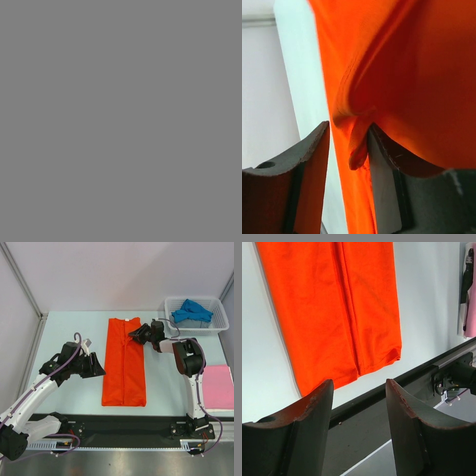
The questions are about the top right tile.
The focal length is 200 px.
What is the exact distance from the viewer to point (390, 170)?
7.0 cm

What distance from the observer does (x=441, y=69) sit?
116 mm

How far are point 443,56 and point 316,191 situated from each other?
0.318 ft

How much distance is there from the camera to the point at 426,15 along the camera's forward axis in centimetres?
11.2

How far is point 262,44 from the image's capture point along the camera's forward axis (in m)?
0.674

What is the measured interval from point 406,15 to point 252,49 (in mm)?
690

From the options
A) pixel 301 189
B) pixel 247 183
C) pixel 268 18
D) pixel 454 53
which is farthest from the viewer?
pixel 268 18

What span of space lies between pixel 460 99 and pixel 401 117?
42 mm

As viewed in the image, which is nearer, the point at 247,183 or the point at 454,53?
the point at 247,183

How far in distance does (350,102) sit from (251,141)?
664 mm

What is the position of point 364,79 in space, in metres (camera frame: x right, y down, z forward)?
(0.004, -0.025, 0.136)

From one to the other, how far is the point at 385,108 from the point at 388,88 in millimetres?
15

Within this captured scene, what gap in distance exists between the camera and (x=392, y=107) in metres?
0.147

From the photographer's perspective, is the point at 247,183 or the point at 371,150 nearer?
the point at 247,183

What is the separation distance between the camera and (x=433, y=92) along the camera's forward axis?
0.124 metres

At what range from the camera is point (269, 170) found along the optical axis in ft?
0.208

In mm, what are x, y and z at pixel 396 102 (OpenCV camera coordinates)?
(26, -10, 145)

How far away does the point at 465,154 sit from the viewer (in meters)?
0.118

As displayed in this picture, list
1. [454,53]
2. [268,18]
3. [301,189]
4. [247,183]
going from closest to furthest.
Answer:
1. [247,183]
2. [301,189]
3. [454,53]
4. [268,18]

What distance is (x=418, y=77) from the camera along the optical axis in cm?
13.0

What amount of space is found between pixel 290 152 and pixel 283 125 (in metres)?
0.686

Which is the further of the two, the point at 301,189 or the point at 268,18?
the point at 268,18

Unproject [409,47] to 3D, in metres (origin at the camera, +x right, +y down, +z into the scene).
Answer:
(0.031, -0.043, 0.127)
